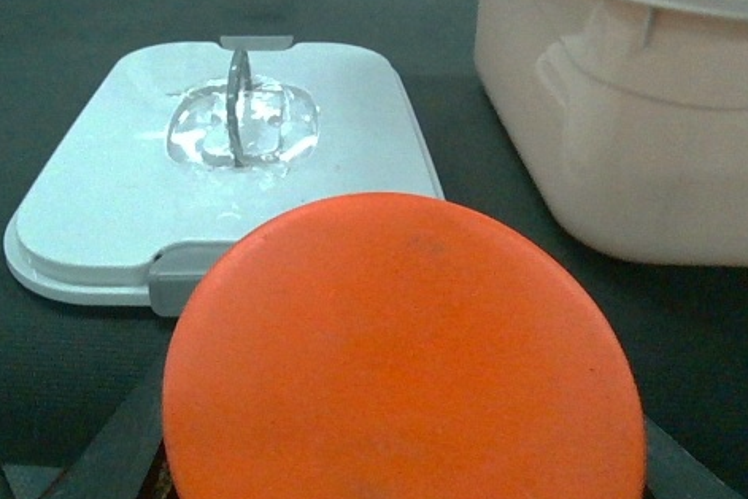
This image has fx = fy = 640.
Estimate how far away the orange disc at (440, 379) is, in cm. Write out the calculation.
Real size ~ 4.8 cm
Edges: (164, 379), (634, 379)
Size in pixels = 634 - 164 = 470 px
Depth = focal length * real size / size in pixels = 640 * 4.8 / 470 = 6.5 cm
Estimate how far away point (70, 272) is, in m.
0.31
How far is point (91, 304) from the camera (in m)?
0.30
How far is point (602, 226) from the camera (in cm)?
30.2
